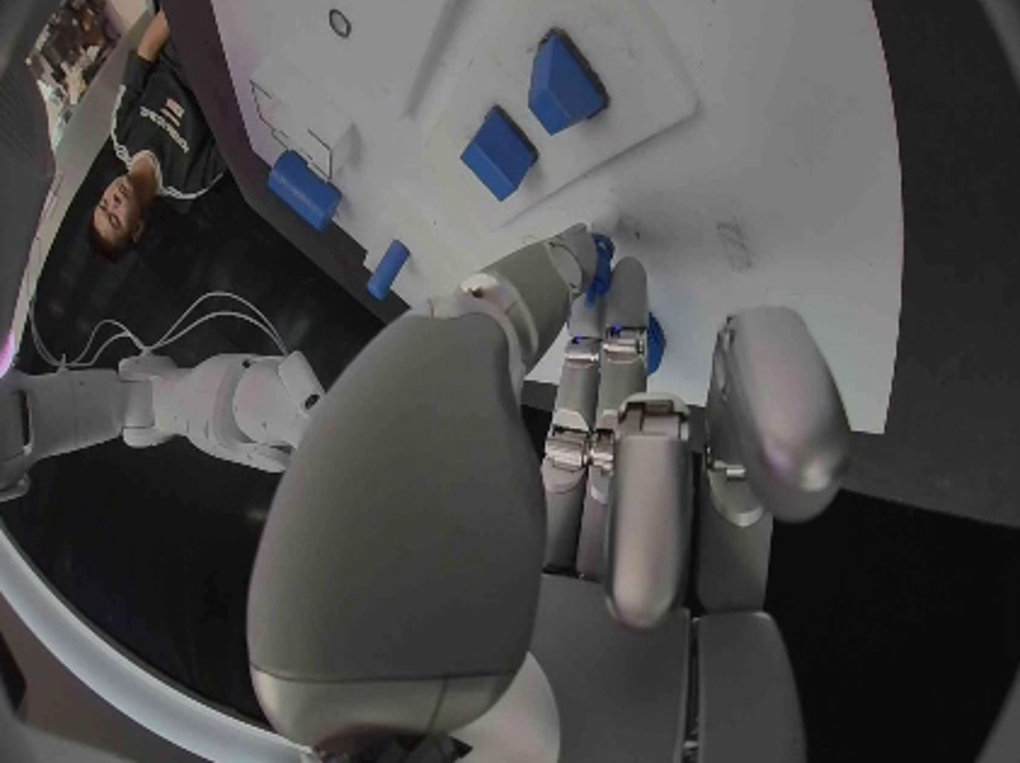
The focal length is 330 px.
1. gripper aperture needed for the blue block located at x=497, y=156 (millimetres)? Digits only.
20
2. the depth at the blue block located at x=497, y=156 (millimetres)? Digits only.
102
